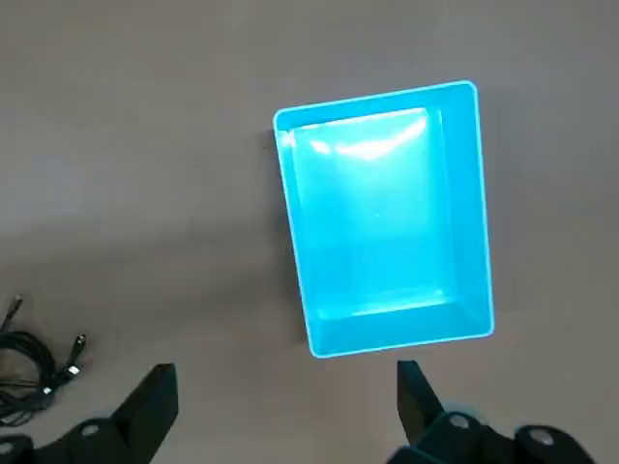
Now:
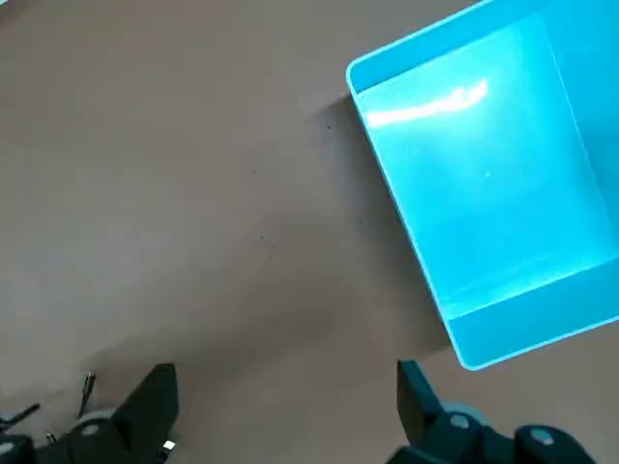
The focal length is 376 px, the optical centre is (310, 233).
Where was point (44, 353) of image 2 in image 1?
out of view
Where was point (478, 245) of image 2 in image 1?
[358, 267]
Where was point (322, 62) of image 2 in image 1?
[270, 94]
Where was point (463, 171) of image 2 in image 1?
[359, 208]
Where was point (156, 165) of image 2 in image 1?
[116, 139]
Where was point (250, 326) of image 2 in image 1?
[165, 288]
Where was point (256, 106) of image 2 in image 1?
[210, 114]
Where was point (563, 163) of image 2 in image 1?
[433, 221]
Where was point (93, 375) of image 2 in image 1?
[21, 299]
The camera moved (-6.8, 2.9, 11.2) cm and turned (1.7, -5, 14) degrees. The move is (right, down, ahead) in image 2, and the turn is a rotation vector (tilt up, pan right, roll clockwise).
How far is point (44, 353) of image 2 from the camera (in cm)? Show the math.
Match in image 1: out of view, so can't triangulate
Depth ≈ 51.3 cm
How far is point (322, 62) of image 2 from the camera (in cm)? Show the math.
Match in image 1: (270, 94)
Lens distortion: small
Corrected for the turn = (270, 94) rotated by (-1.7, 5, -14) degrees = (272, 117)
Shift in y = 117 - 62 = 55 px
Pixels from centre = 117 - 233 = -116 px
Depth = (focal length * move down - pixels from centre * move ahead) / shift = (376 * 2.9 - (-116) * 11.2) / 55 = (1090.4 - (-1299.2)) / 55 = 2389.6 / 55 = 43.4 cm
